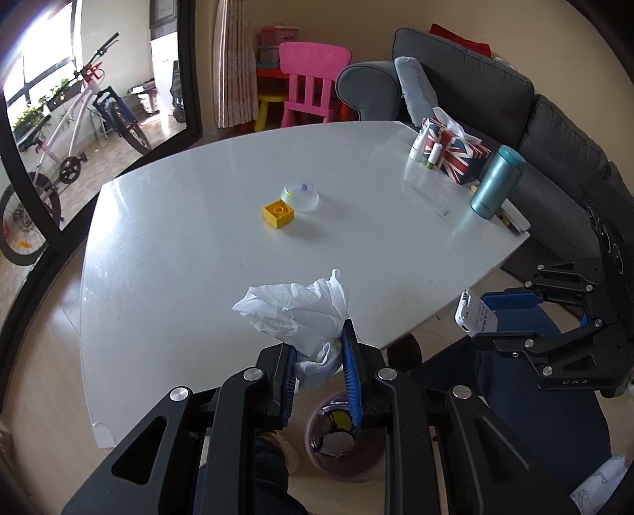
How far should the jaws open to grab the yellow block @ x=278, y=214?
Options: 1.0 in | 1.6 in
1.6 in
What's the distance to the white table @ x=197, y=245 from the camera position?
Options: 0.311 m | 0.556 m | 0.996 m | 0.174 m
0.311 m
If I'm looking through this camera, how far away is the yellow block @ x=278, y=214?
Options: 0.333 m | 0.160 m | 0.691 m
0.333 m
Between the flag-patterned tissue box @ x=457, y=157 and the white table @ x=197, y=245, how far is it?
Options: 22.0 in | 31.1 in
22.0 in
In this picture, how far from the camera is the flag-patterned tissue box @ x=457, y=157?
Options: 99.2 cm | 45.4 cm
45.4 cm
